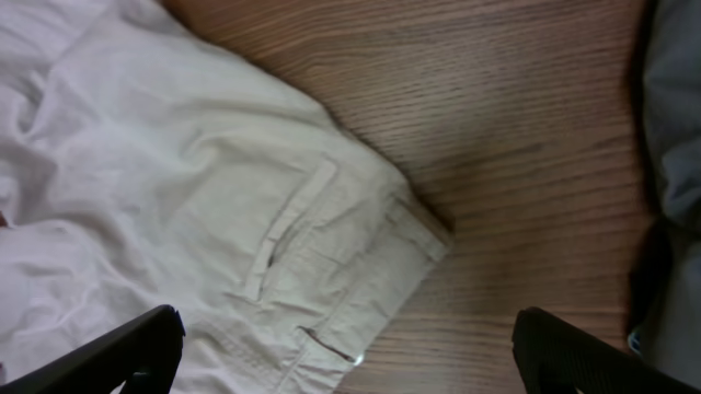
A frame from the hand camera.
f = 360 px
Which one is more distant from the lens: pixel (243,363) or pixel (344,190)?
pixel (243,363)
If I drew a straight line from pixel (621,244) to pixel (48,248), how long would it be?
50.6 centimeters
Identify the one closer to the camera: pixel (48,248) or pixel (329,169).
pixel (329,169)
Pixel (315,126) — depth?
27.4 centimeters
How far does pixel (621,244) lie from the point of view of this shot?
23.6 centimeters
How far would I have to move to get from pixel (243,363) to pixel (315,126) in a straight line?
22.4 centimeters
Guess how far pixel (219,15) is from the lens.
28.4 centimeters
